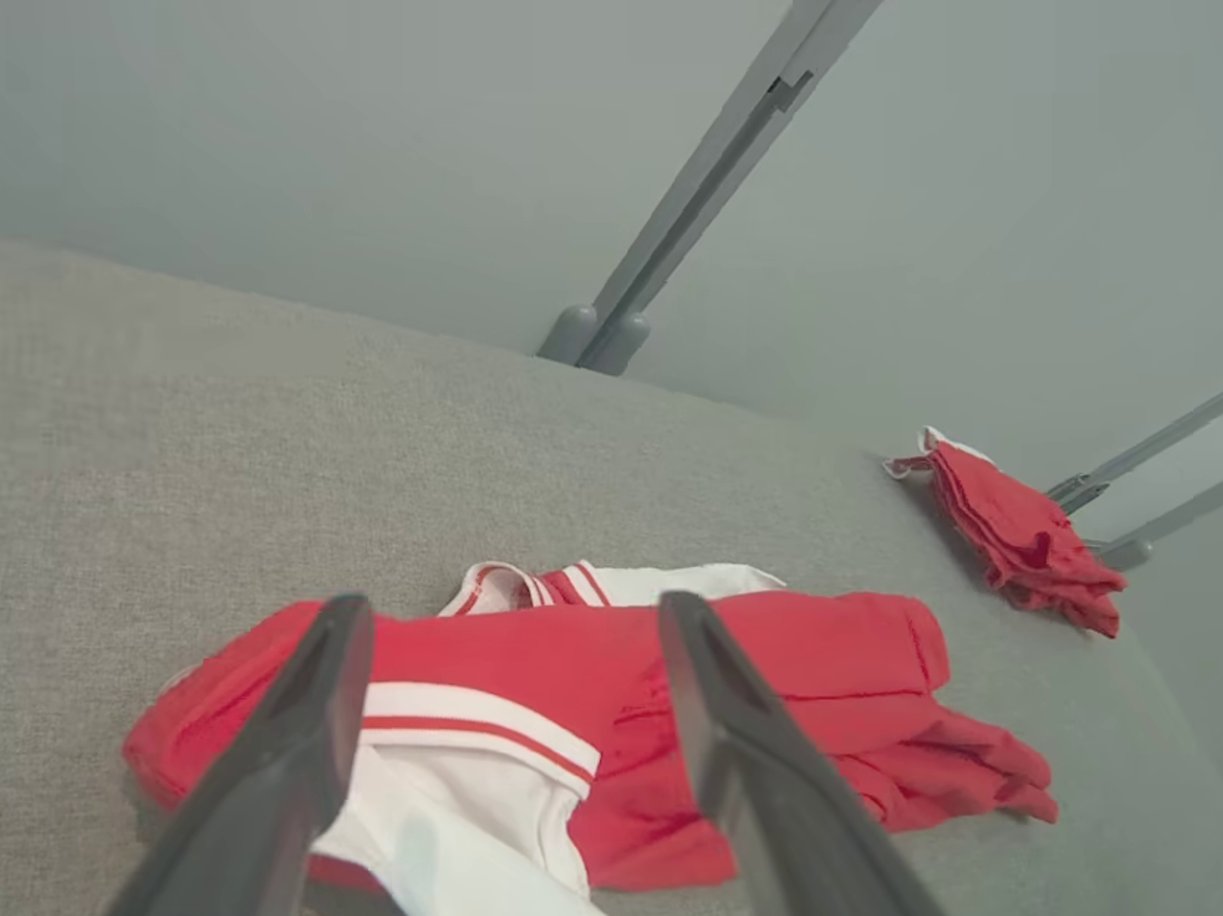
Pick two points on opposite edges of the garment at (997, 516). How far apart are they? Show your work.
Real size ≈ 21.2 cm
Edges: (923, 433), (1103, 634)
Size in pixels = √((1103 − 923)² + (634 − 433)²) = 270 px
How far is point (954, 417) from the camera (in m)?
1.043
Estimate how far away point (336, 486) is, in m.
0.309
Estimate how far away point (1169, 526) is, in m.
1.142
